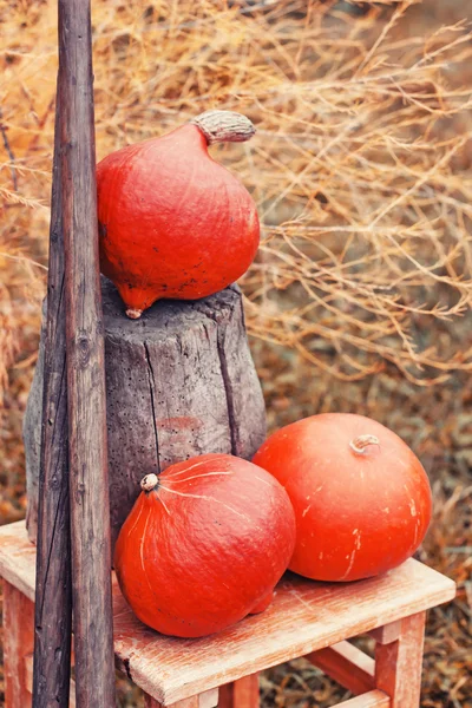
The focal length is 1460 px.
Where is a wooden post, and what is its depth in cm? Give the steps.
Position in the image: (52, 482)
Endpoints: (52, 703), (57, 104)
Size in the image = √((57 − 52)² + (703 − 104)²) = 599 px
True size ≈ 59.0 cm
Distance = focal length × true size / size in the image = 1460 × 59.0 / 599 = 143.8 cm
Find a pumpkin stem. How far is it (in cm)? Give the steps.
Position in the image: (224, 126)
Endpoints: (190, 122), (255, 131)
Size in the image = √((255 − 190)² + (131 − 122)²) = 66 px
True size ≈ 6.7 cm
Distance = focal length × true size / size in the image = 1460 × 6.7 / 66 = 148.2 cm
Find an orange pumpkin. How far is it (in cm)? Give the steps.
Position in the image: (175, 215)
Endpoints: (137, 316), (212, 111)
Size in the image = √((212 − 137)² + (316 − 111)²) = 218 px
True size ≈ 22.0 cm
Distance = focal length × true size / size in the image = 1460 × 22.0 / 218 = 147.3 cm
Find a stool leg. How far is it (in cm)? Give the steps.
Position in the image: (402, 663)
Endpoints: (394, 707), (411, 615)
Size in the image = √((411 − 394)² + (707 − 615)²) = 94 px
True size ≈ 10.2 cm
Distance = focal length × true size / size in the image = 1460 × 10.2 / 94 = 158.4 cm
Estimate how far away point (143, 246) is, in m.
1.46
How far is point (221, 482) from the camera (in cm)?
142.2
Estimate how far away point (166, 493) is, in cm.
142.3
